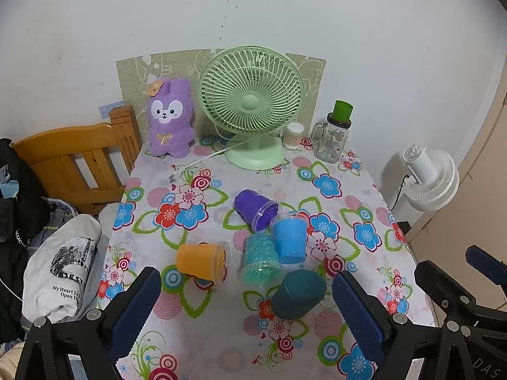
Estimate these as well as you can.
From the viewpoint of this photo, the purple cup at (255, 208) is 42.4 centimeters away.
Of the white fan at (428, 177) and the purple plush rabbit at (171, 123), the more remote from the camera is the white fan.
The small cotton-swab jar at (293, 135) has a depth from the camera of 62.2 centimeters.
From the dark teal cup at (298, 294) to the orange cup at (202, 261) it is 16.0 centimeters.
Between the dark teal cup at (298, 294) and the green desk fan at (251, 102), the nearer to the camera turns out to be the dark teal cup.
